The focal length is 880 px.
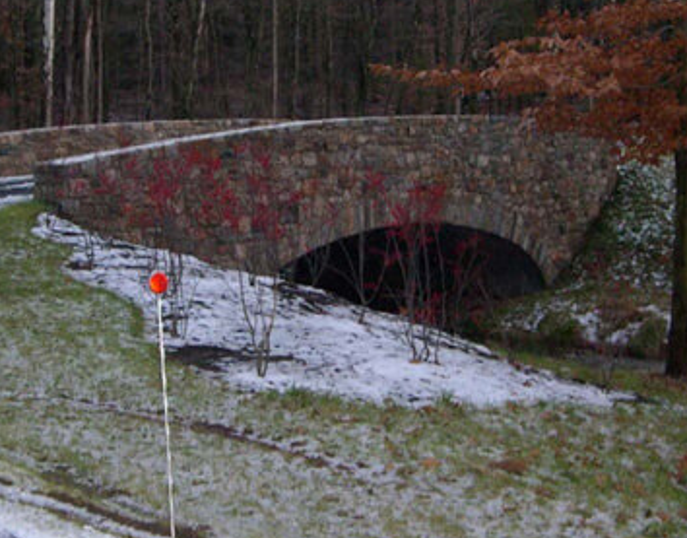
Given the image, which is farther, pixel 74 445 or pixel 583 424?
pixel 583 424

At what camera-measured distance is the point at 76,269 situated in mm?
8366

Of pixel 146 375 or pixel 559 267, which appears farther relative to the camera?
pixel 559 267

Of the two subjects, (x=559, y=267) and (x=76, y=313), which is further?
(x=559, y=267)

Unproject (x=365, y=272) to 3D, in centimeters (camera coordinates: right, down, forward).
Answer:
(42, 6, 1752)

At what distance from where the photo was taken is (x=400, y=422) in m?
5.66

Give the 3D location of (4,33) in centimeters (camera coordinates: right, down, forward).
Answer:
(-1041, -721, 2571)

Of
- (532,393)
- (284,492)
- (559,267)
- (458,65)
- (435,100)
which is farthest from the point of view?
(435,100)

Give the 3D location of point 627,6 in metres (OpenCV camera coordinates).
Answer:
(2.67, -2.48, 8.41)

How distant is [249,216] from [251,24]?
18792 millimetres

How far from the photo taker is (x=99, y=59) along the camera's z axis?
86.7 feet

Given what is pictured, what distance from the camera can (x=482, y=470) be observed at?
5.07 m

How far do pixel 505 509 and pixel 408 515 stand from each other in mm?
572

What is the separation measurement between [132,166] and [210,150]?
1111 mm

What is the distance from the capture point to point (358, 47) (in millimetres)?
26046

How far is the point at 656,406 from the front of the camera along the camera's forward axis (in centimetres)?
743

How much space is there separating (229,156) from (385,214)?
10.2 ft

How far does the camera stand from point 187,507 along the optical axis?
405cm

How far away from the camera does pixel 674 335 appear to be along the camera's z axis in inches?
389

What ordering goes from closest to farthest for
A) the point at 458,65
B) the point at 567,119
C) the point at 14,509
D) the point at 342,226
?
the point at 14,509, the point at 567,119, the point at 342,226, the point at 458,65

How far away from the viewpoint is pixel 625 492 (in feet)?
16.9

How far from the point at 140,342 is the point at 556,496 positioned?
324 cm

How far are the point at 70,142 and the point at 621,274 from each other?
10.6 m
